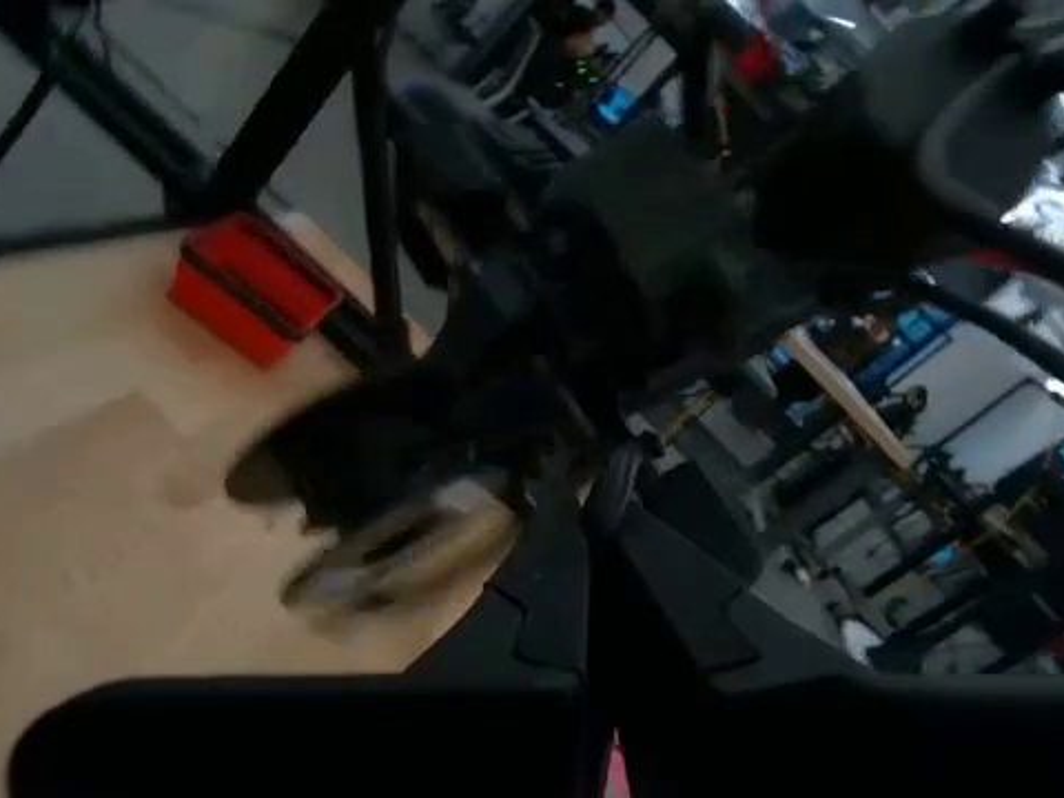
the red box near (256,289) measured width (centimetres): 11.2
